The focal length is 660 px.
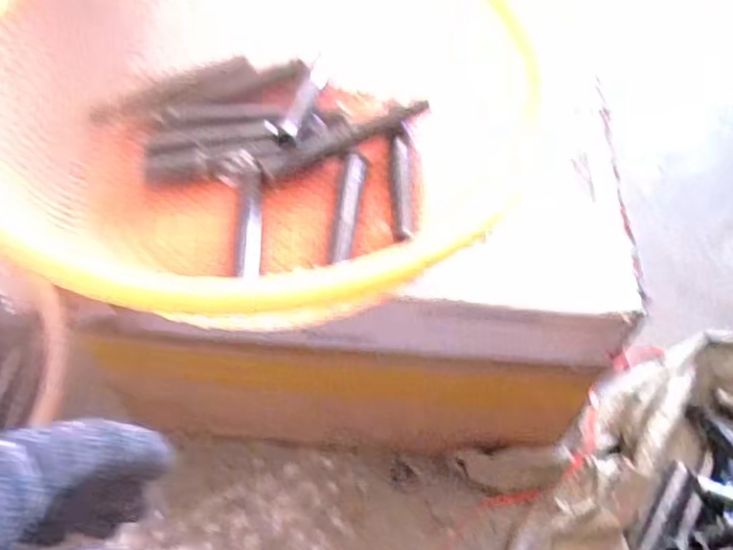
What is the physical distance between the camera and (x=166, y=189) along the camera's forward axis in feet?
1.663

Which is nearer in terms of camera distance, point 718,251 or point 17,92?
point 17,92

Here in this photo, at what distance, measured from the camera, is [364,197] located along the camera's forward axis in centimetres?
52.1

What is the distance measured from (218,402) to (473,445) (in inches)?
10.52

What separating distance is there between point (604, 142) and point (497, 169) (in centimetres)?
9.5

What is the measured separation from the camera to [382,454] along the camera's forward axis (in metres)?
0.697

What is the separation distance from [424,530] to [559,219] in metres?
0.356

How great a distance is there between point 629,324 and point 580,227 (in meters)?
0.092

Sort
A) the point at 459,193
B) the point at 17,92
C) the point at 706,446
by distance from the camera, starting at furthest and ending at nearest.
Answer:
the point at 706,446 > the point at 459,193 > the point at 17,92

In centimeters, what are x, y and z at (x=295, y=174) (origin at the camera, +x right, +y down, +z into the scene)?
(-5.7, -8.0, 52.5)

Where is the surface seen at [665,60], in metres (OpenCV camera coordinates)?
(0.525, -0.376, 1.161)

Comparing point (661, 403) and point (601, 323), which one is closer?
point (601, 323)

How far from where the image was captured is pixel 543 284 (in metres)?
0.515

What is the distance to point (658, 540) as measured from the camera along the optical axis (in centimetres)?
65.7

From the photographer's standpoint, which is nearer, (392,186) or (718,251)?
(392,186)

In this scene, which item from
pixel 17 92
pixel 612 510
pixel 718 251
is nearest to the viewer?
pixel 17 92

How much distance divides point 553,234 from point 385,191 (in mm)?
141

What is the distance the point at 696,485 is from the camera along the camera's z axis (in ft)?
2.228

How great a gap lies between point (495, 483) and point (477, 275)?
0.821 ft

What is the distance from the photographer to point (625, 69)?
113.6cm

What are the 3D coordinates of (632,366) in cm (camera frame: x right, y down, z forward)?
(31.1, 10.7, 77.0)

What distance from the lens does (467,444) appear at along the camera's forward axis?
0.665 meters

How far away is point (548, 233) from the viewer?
53.8 cm
